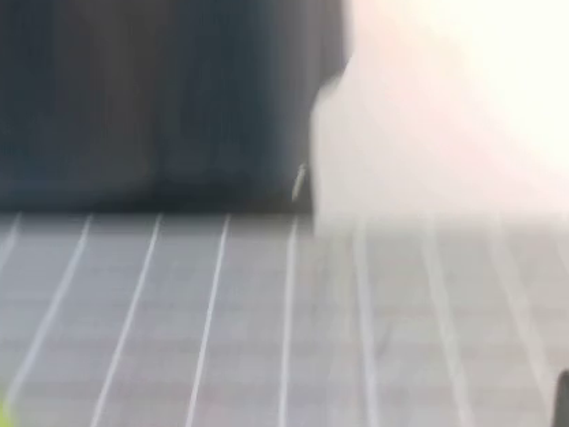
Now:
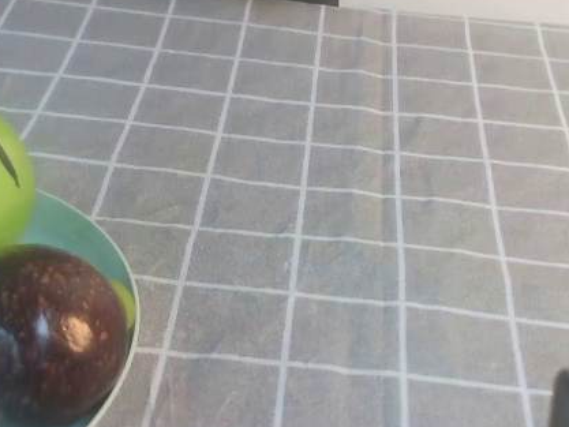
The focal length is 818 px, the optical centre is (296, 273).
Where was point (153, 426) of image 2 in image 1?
out of view
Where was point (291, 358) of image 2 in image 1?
out of view
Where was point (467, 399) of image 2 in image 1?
out of view
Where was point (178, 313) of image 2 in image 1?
out of view
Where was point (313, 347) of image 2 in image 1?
out of view
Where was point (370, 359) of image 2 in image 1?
out of view
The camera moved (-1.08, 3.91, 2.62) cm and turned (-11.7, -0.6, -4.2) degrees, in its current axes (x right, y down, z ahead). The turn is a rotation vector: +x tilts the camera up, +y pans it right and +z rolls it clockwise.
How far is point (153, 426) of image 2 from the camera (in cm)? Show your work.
In image 1: out of view, so can't triangulate
Estimated depth ≈ 34.3 cm
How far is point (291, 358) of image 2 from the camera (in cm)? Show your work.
In image 1: out of view, so can't triangulate
Estimated depth ≈ 37.9 cm
